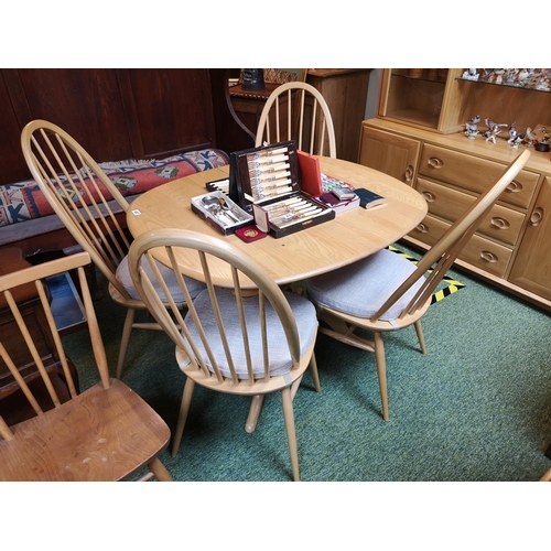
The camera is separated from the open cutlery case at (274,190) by 6 ft.
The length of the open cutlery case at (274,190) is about 1 ft.
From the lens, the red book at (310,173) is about 6 ft away.
